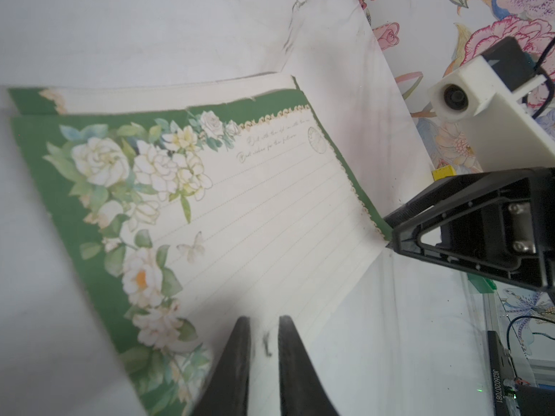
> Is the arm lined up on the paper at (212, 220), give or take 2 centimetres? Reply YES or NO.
NO
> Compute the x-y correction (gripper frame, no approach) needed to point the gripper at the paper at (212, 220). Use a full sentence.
It's 2.3 centimetres left and 3.3 centimetres up in the gripper's frame.
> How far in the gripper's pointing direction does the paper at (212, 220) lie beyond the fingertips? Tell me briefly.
2.5 centimetres forward.
